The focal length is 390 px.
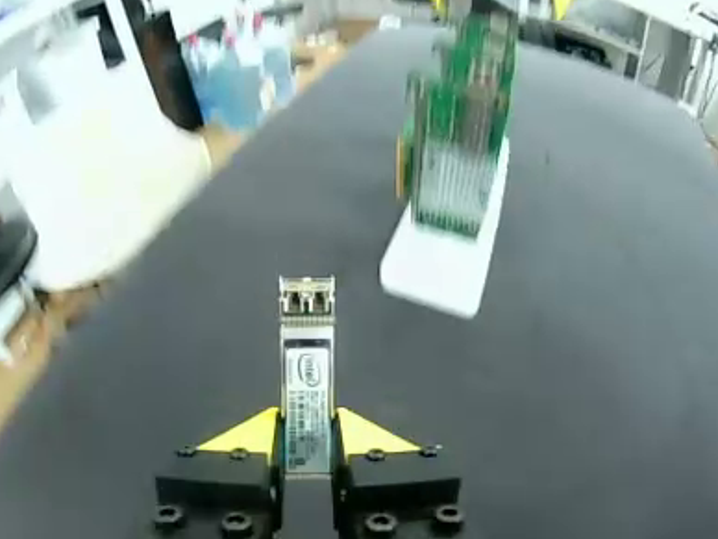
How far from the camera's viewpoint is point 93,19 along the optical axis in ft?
3.759

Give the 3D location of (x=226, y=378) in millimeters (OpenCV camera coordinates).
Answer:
(-92, 78, 256)

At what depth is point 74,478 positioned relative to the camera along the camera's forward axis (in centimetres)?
19.5

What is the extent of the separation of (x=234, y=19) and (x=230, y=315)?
2515 mm

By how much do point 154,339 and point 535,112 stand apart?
533mm

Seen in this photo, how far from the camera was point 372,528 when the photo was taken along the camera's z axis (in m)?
0.061

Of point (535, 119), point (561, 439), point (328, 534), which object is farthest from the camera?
point (535, 119)

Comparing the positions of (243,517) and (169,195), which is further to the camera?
(169,195)

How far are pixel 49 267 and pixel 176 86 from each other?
1248 mm

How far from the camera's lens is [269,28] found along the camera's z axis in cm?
175.7

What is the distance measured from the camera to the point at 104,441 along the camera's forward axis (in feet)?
0.715

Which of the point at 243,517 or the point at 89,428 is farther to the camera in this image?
the point at 89,428

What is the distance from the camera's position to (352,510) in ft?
0.227

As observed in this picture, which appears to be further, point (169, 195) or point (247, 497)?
point (169, 195)

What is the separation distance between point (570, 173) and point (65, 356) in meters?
0.544

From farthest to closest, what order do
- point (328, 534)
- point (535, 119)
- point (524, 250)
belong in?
point (535, 119) > point (524, 250) > point (328, 534)

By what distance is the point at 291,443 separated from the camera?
0.101 metres

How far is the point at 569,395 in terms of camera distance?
0.240 m

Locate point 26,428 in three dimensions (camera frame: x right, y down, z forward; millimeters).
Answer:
(-267, 136, 213)

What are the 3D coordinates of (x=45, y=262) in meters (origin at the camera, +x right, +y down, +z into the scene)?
(-0.798, -0.017, 0.761)

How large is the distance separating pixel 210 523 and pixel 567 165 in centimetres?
46.5

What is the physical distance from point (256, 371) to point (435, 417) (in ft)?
0.418

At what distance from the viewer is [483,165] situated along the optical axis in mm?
229
